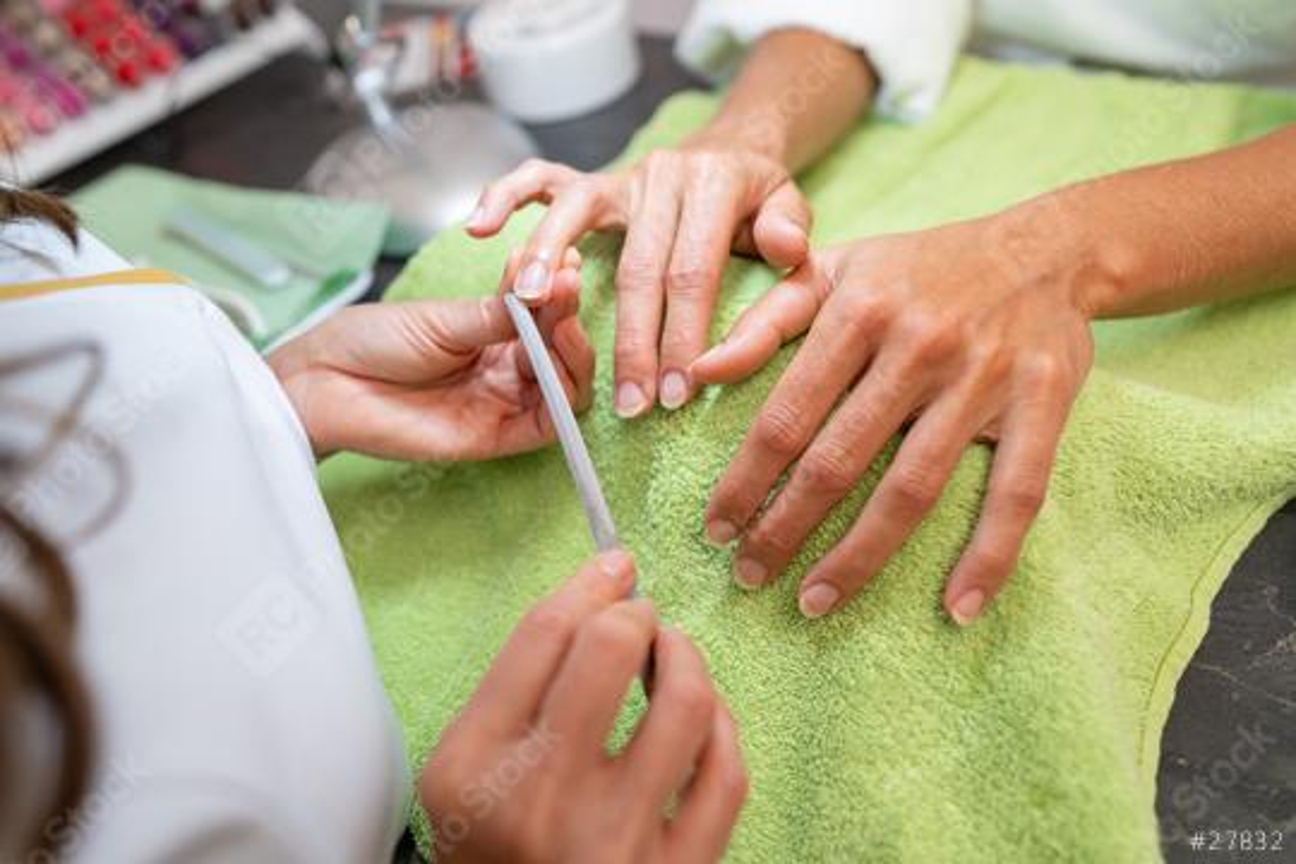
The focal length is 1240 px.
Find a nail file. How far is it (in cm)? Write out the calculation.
Location: (565, 428)
Edges: (512, 294), (637, 594)
Apparent size = sqrt((637 - 512)^2 + (594 - 294)^2) = 325 px
Real size: about 13.0 cm
Distance from the camera = focal length * real size / apparent size = 1240 * 13.0 / 325 = 49.6 cm
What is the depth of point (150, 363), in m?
0.468
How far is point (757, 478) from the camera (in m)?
0.506
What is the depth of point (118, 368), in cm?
45.8
